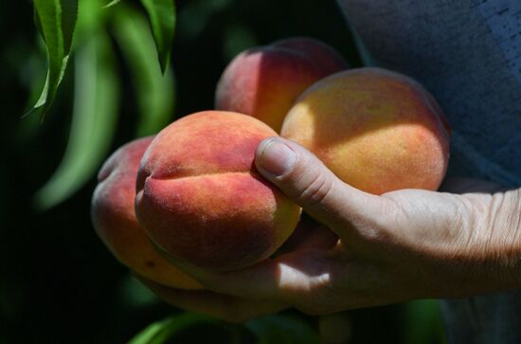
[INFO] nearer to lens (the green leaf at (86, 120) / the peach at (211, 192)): peach
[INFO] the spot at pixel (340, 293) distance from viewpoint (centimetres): 50.5
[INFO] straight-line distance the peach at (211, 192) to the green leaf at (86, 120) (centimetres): 22.7
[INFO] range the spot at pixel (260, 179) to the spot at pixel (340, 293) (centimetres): 6.9
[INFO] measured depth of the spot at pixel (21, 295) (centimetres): 78.4
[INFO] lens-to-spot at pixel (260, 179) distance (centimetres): 47.6
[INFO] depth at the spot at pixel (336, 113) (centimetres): 49.8
